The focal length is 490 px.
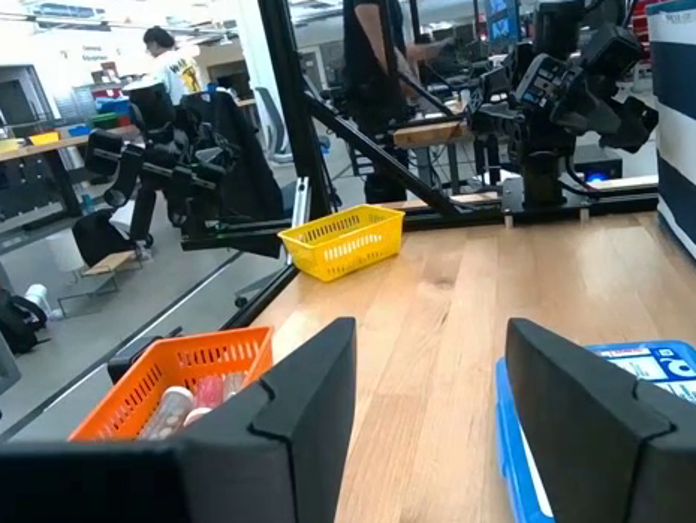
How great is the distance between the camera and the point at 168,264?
12.977 feet

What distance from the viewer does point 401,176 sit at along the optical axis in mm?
754

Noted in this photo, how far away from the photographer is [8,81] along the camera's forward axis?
3887 mm

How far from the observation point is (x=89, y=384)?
241.8cm

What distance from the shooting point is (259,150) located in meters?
2.187

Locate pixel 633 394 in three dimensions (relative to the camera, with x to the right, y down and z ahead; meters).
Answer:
(0.041, 0.019, 0.066)

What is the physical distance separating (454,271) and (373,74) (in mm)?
1373

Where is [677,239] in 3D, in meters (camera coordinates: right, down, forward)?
(0.378, -0.026, 0.522)

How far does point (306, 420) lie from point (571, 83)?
1.850ft

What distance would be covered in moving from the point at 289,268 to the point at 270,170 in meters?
1.613

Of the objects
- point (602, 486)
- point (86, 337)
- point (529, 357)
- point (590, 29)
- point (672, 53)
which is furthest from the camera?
point (86, 337)

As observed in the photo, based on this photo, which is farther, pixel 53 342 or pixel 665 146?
pixel 53 342

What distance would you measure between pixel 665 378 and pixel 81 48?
202.46 inches

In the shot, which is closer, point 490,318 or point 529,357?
point 529,357

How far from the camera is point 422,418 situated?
36.3cm

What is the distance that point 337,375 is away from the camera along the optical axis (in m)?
0.082

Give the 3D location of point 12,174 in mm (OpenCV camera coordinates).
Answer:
(-2345, -613, 3618)

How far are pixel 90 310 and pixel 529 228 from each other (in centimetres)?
331.9

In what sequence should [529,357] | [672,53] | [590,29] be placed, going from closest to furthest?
[529,357] → [672,53] → [590,29]

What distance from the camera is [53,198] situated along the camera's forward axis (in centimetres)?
375.7

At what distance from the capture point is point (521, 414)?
0.312ft

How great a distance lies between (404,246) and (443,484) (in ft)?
1.479

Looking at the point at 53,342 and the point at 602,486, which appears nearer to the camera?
the point at 602,486
